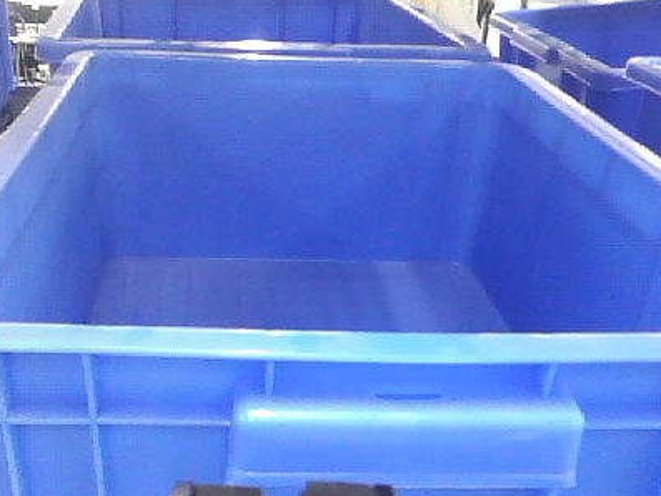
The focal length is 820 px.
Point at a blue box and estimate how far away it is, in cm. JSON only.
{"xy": [272, 25], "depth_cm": 106.8}
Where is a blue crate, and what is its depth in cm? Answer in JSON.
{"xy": [438, 288], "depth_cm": 65.7}
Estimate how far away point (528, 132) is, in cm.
55.7
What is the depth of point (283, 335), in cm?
24.9
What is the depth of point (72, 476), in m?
0.28
